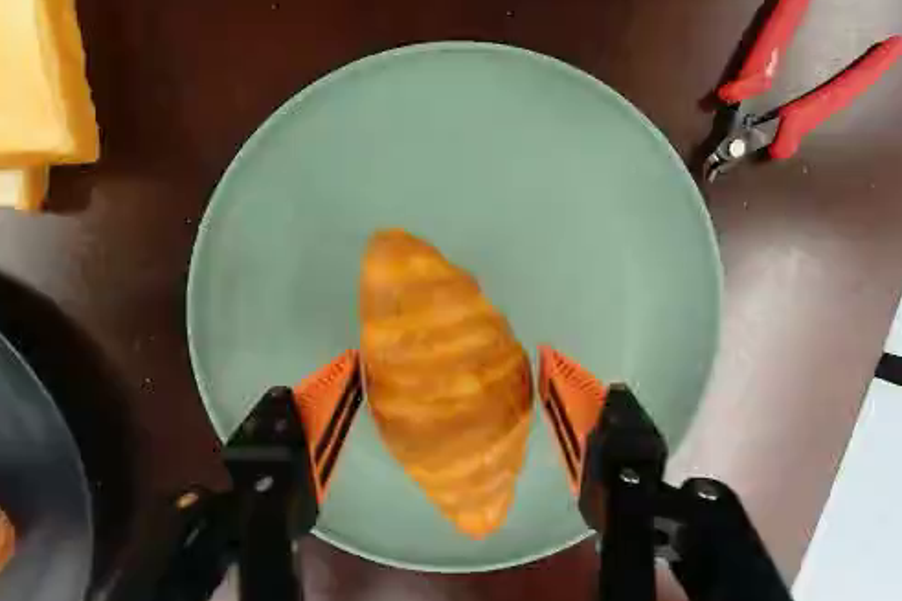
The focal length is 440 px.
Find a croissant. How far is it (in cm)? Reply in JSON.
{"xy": [451, 386], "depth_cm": 15.6}
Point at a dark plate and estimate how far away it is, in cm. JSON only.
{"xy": [21, 469], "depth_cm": 22.3}
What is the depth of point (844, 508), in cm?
111.2
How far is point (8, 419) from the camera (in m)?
0.219
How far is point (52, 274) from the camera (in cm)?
21.6
